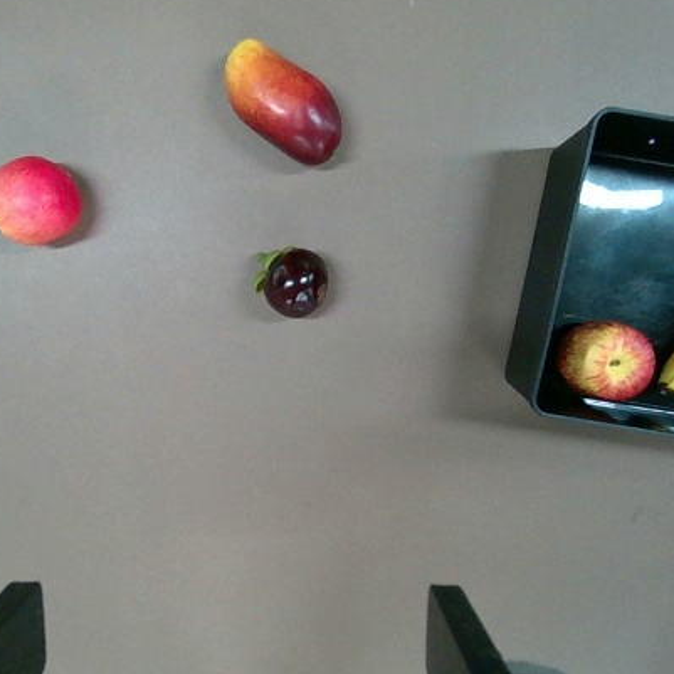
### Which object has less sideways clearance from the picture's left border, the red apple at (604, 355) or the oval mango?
the oval mango

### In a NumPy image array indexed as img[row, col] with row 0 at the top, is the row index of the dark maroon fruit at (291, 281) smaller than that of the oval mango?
no

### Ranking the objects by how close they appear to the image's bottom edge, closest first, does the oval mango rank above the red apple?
no

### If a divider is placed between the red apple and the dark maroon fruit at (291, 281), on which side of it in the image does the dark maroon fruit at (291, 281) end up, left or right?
left

